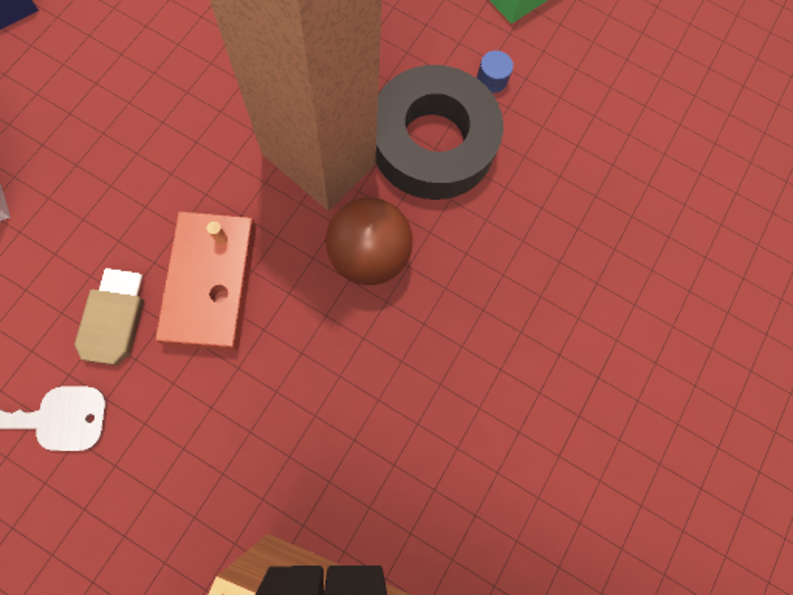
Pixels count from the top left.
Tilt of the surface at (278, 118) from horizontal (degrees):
90
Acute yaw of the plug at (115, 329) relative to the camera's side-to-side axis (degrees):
82
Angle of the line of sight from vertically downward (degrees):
15
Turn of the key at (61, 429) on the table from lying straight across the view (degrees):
0
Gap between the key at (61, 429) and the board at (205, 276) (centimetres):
3.3
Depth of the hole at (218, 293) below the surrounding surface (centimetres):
1.0
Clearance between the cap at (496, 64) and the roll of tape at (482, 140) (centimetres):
1.0
